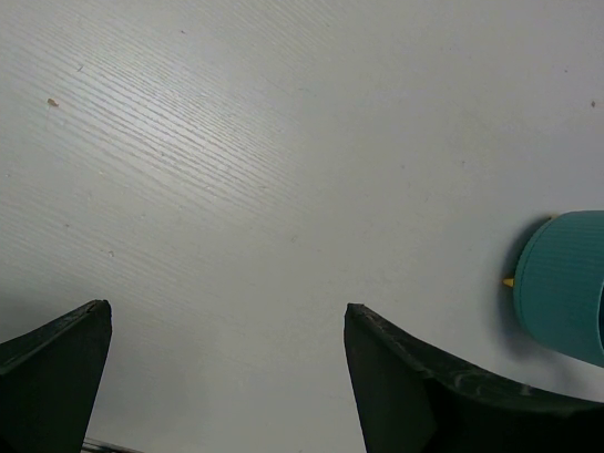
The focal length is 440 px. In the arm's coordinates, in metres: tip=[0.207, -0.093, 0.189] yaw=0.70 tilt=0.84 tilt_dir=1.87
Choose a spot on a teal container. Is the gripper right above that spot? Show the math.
Teal container: pixel (558, 285)
Going straight down, the gripper lands at: (136, 257)
Error right in the image ≈ 0.358 m
Error up in the image ≈ -0.035 m
Image right, in the arm's axes = (cos(yaw), sin(yaw)) = (cos(0.70), sin(0.70)) = (0.765, 0.644)
Image up, in the arm's axes = (-sin(yaw), cos(yaw)) = (-0.644, 0.765)
Move = error right * image right + error up * image up = 0.358 * (0.765, 0.644) + (-0.035) * (-0.644, 0.765) = (0.296, 0.204) m
Goal = tip + move = (0.207, -0.093) + (0.296, 0.204) = (0.503, 0.111) m
Length of the move = sqrt(0.296^2 + 0.204^2) = 0.359 m
Lined up (within 0.02 m)? 0.359 >= 0.02, so no
